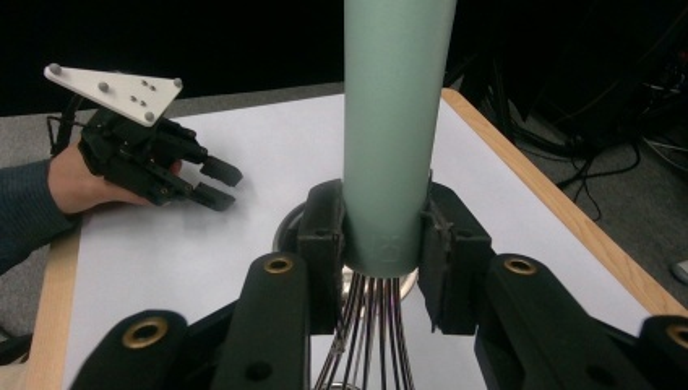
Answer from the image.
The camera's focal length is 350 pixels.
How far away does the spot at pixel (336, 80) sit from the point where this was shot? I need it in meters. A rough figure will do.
Approx. 1.49 m
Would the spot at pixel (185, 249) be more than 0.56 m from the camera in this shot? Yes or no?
No
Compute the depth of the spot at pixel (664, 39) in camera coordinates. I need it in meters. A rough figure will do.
Approx. 1.12 m
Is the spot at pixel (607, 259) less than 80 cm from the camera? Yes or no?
Yes
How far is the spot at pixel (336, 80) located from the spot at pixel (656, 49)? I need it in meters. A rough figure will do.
Approx. 1.11 m
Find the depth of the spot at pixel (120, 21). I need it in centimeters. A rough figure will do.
Approx. 103 cm
